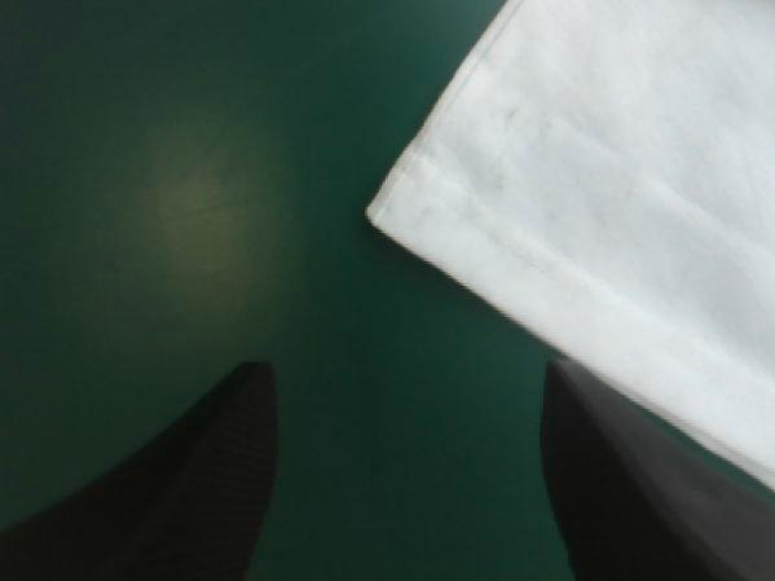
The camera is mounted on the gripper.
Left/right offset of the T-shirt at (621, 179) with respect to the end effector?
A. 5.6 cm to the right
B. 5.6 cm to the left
A

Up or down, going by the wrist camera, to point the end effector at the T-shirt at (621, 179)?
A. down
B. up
B

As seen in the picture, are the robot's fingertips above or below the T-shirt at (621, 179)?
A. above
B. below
B

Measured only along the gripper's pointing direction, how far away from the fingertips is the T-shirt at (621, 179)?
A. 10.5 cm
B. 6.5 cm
B

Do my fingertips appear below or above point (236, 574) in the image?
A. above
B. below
A

